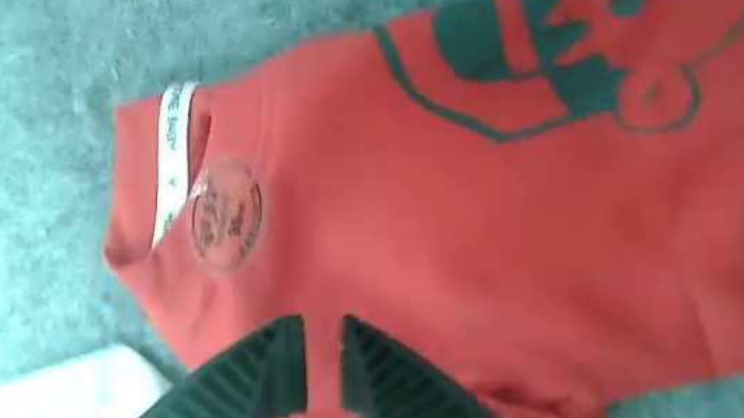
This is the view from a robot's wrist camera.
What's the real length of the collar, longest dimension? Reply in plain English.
That's around 5.3 centimetres.
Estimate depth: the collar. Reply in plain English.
Its depth is about 19.9 centimetres.
